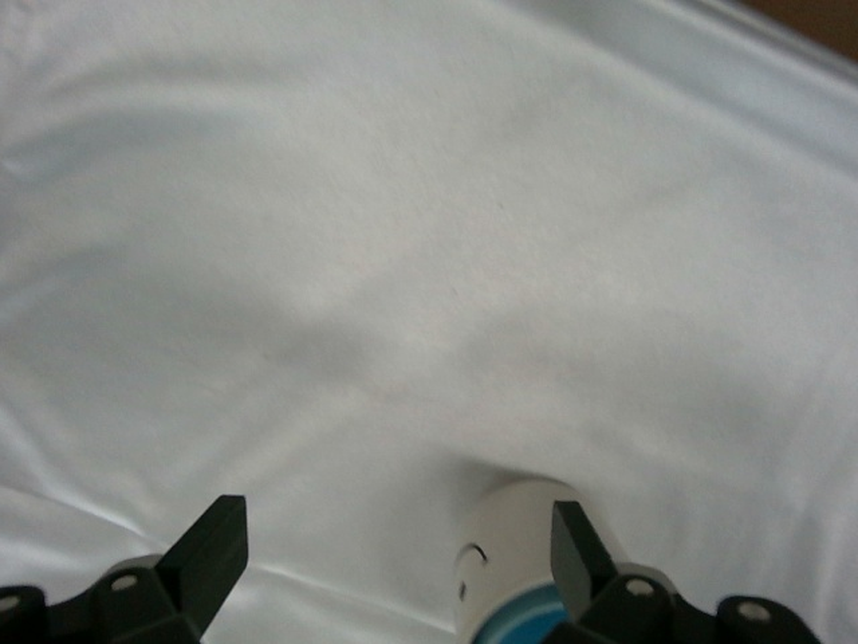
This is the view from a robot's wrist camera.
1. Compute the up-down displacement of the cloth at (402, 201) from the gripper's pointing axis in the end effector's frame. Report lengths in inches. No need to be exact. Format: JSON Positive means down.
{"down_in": -5}
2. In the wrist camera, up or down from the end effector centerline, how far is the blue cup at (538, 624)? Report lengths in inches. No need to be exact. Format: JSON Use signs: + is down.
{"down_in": 2}
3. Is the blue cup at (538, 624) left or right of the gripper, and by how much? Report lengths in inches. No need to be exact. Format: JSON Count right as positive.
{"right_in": 2}
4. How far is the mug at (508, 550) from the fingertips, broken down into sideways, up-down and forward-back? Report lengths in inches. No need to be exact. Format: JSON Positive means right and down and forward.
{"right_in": 2, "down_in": 2, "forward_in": 2}
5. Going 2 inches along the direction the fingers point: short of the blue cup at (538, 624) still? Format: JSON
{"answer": false}
